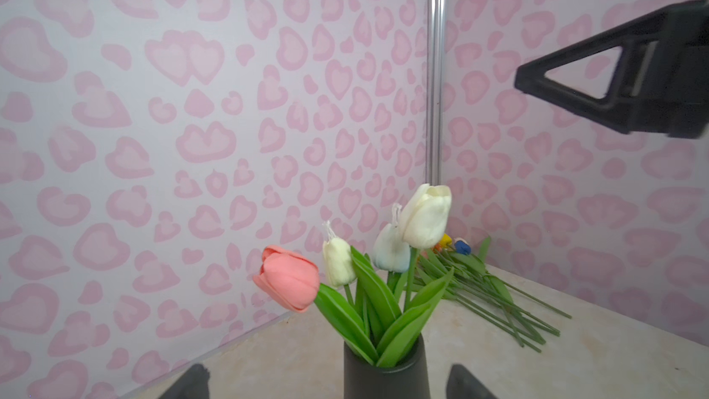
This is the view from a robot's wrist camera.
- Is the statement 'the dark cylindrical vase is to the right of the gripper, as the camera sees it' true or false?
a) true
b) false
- a) true
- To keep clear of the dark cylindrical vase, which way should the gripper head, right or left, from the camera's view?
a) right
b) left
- b) left
